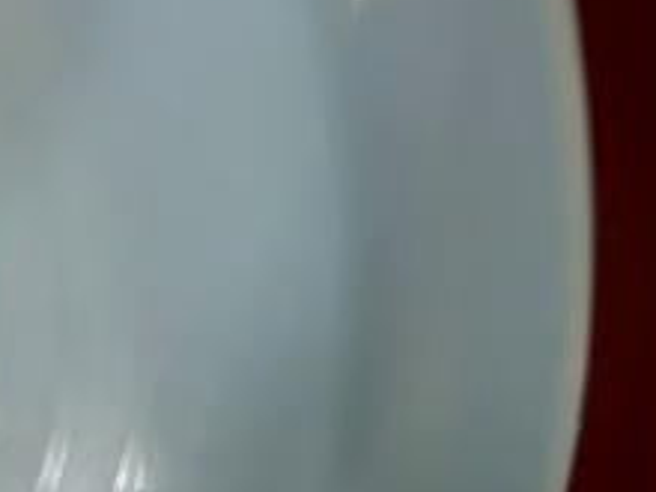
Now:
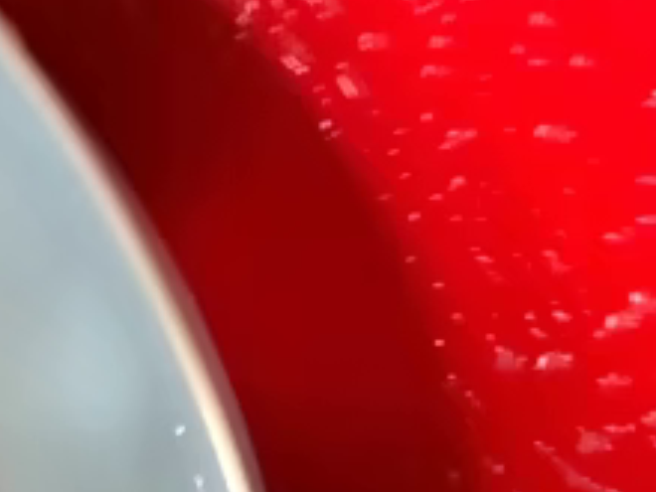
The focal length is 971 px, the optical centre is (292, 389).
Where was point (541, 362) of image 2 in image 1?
moved
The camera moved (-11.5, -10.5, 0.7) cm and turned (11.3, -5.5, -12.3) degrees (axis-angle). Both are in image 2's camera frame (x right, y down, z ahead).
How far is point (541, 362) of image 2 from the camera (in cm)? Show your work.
Same point in image 1: it moved, so can't triangulate
Depth by eye ≈ 8.7 cm
